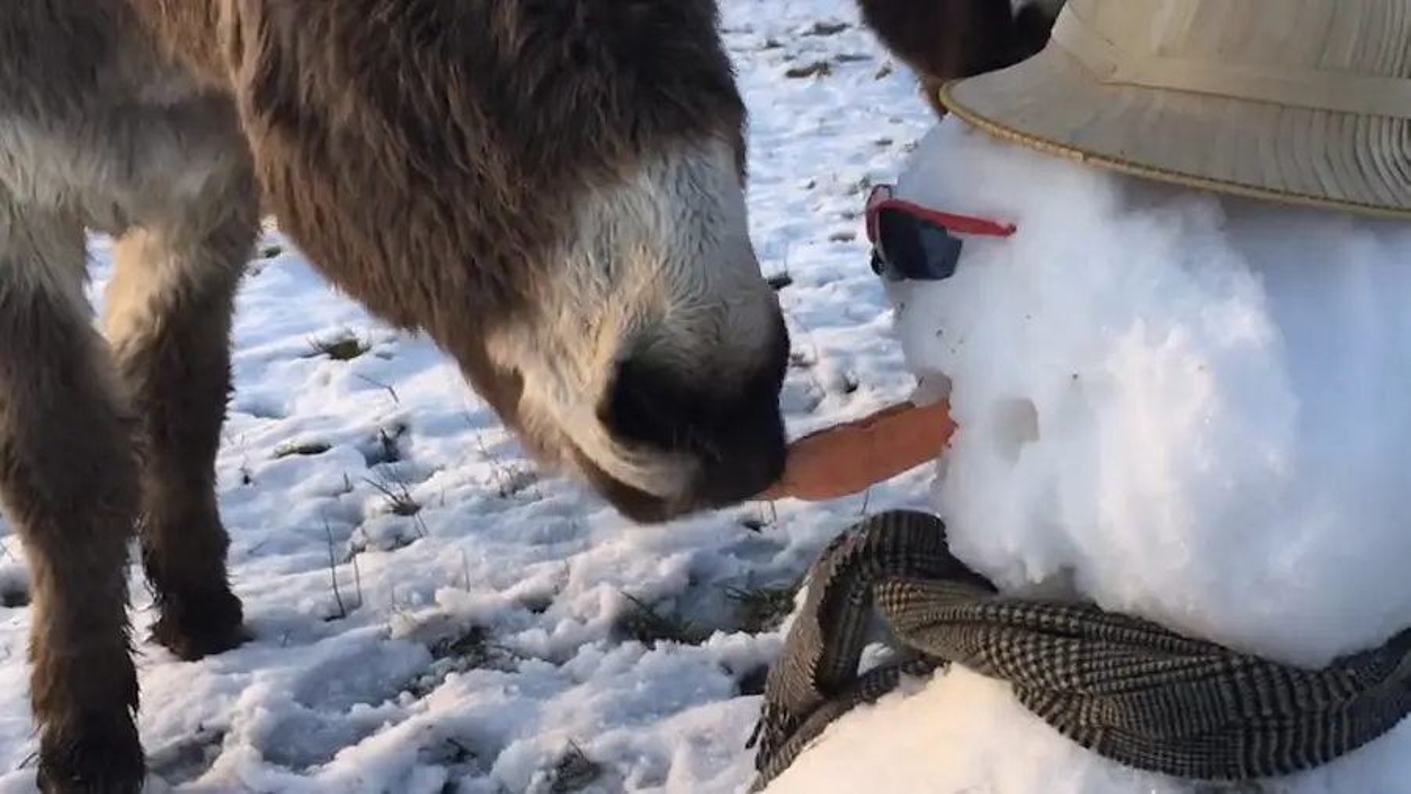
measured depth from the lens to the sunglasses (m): 1.9
